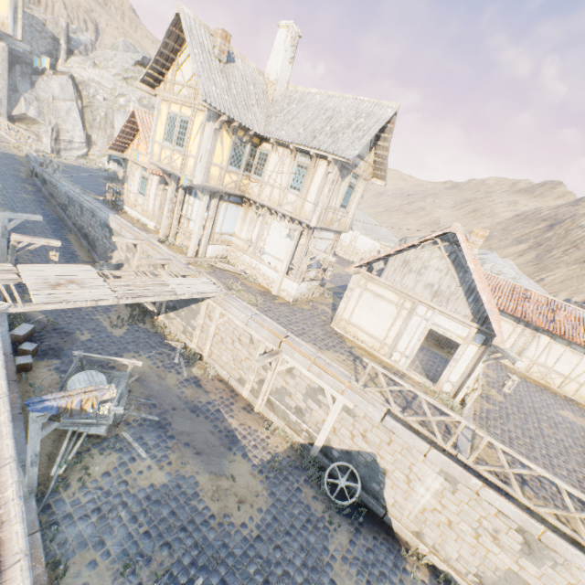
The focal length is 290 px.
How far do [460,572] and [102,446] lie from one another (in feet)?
36.0

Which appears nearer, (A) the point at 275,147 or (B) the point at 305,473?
(B) the point at 305,473

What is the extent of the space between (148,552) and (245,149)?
14941mm

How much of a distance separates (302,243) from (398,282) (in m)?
5.06

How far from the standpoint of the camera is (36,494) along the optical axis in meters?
6.79

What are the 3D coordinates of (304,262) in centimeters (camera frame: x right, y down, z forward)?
(61, -148, 1454)

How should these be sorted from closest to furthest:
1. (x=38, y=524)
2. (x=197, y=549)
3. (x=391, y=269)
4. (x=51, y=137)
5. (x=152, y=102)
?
1. (x=38, y=524)
2. (x=197, y=549)
3. (x=391, y=269)
4. (x=51, y=137)
5. (x=152, y=102)

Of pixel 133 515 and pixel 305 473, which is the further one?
pixel 305 473

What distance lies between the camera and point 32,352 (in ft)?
34.2

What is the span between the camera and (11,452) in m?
4.68

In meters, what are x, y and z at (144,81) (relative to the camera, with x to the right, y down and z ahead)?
(-6.71, -9.58, 13.30)

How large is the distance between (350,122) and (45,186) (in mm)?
23267

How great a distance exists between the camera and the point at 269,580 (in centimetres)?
707

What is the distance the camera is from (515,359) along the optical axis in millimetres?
9094

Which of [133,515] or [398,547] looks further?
[398,547]

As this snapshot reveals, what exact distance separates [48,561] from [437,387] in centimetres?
1218

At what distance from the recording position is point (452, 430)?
9547 millimetres

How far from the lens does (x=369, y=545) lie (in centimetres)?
863

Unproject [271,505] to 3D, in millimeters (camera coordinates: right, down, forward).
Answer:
(-640, 6329, 8711)

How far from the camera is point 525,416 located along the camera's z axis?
487 inches

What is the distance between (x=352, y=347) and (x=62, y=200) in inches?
882

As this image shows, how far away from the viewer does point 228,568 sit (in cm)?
702

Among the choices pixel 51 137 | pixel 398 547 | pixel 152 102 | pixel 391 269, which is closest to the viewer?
pixel 398 547
